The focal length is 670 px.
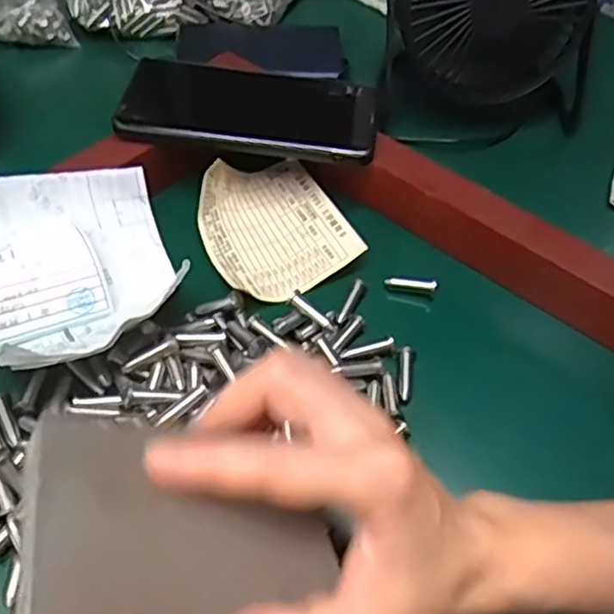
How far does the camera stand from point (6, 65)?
544 mm

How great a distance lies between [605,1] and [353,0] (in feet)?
3.955

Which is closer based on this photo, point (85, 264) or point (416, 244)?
point (85, 264)

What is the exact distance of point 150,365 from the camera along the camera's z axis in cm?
35.3

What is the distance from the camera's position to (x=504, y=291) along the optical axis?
40.7cm

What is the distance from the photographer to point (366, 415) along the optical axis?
0.774 ft

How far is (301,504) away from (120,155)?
279mm

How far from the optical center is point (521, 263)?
0.386 m

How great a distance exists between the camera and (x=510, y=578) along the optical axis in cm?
23.6

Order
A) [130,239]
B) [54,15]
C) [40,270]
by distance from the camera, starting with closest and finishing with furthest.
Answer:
[40,270] → [130,239] → [54,15]

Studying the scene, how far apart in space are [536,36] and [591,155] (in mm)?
98

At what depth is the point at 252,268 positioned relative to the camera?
408mm

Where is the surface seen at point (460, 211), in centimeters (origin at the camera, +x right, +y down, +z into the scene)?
(9.0, -5.5, 39.6)

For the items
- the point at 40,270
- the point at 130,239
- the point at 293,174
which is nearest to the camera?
the point at 40,270

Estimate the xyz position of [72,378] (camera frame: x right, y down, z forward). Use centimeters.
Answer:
(-12.3, 3.8, 35.4)

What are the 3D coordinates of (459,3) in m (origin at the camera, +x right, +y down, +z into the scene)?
(0.102, -0.203, 0.459)

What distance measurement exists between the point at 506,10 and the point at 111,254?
0.977ft

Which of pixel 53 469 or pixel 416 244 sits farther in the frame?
pixel 416 244

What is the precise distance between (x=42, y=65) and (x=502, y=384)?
427 millimetres

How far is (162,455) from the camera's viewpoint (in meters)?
0.212

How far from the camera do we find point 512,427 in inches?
17.10

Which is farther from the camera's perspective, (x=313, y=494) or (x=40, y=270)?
(x=40, y=270)

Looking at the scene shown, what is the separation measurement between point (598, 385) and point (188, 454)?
0.273m
